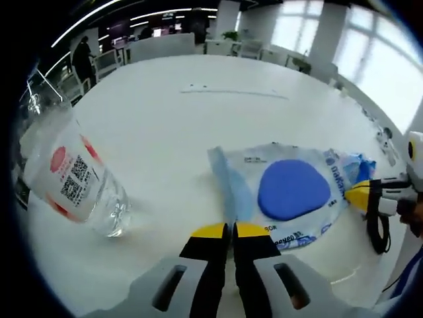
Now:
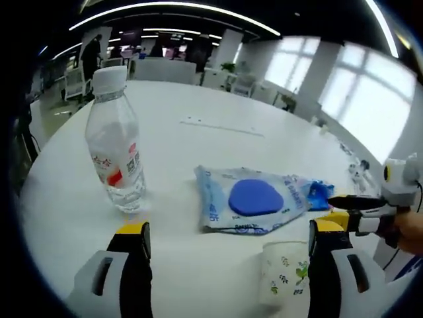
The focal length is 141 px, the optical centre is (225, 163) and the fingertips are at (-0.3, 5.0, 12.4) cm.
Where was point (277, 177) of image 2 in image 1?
[318, 154]
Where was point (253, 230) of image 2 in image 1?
[296, 242]
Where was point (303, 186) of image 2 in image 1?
[346, 166]
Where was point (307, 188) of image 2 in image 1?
[353, 169]
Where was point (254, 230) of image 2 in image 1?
[297, 242]
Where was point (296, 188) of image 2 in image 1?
[340, 170]
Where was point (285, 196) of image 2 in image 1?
[330, 181]
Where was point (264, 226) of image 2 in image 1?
[310, 233]
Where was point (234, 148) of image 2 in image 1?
[254, 115]
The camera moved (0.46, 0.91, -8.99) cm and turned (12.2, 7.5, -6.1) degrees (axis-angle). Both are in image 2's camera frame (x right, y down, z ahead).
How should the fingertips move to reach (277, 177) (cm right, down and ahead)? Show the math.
In image 1: (318, 154)
Lens distortion: too large to triangulate
Estimated depth ≈ 29.3 cm
Right of the camera ≈ 11.6 cm
Down from the camera ≈ 3.2 cm
From the fingertips = (right, down, depth) - fingertips = (11.6, 3.2, 29.3) - (-0.3, 5.0, 12.4) = (11.9, -1.8, 16.9) cm
Is that point where the fingertips would close? no
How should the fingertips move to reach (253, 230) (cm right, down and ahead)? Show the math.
In image 1: (296, 242)
Lens distortion: too large to triangulate
Estimated depth ≈ 19.2 cm
Right of the camera ≈ 4.3 cm
Down from the camera ≈ 10.1 cm
From the fingertips = (right, down, depth) - fingertips = (4.3, 10.1, 19.2) - (-0.3, 5.0, 12.4) = (4.6, 5.1, 6.8) cm
Is that point where the fingertips would close? no
